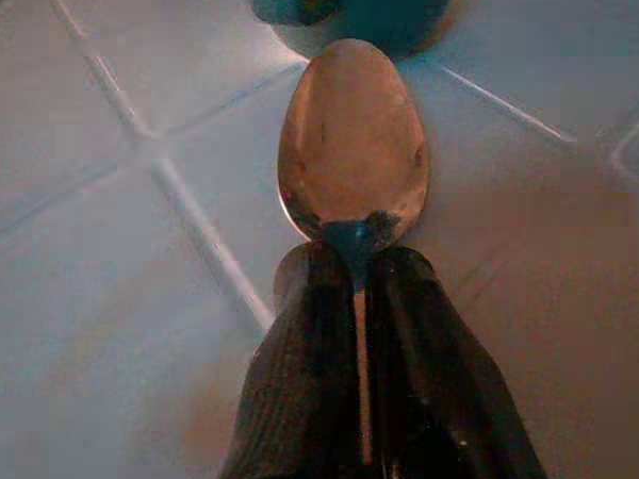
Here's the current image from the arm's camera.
Estimate depth: the glossy metal spoon at 350,137. Round it.
Somewhere near 12 cm.
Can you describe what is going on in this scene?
Two dark gripper fingers are around the handle of a shiny metal spoon, above a pale tiled surface. Part of a teal object is visible at the top, just beyond the spoon's tip.
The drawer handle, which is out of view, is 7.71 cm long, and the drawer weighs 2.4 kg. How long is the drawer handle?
7.71 cm
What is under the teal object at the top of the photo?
A tiled surface
Using depth, how far is the glossy metal spoon at 350,137 from pixel 244,250? Round it.
~4 cm
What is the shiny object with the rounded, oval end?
A metal spoon
